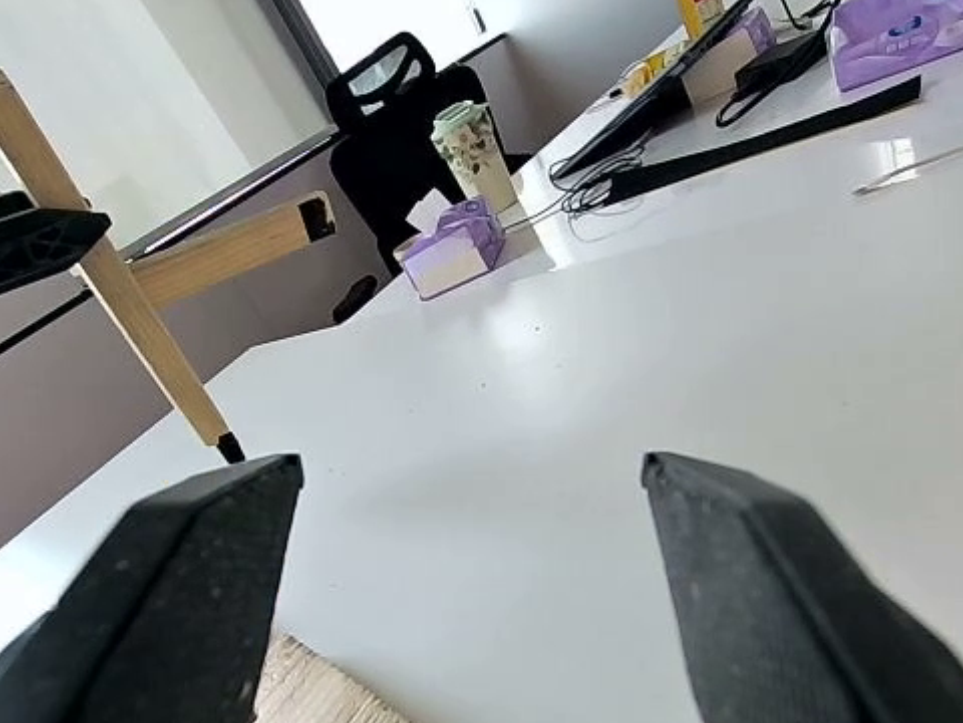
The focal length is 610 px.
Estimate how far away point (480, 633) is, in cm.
26.6
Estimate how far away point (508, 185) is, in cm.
88.8
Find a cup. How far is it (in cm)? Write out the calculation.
Pixel: (462, 137)
Edges: (451, 166), (498, 151)
Size in the image = √((498 - 451)² + (166 - 151)²) = 49 px
True size ≈ 7.1 cm
Depth = focal length × true size / size in the image = 610 × 7.1 / 49 = 88.4 cm
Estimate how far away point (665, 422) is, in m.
0.317
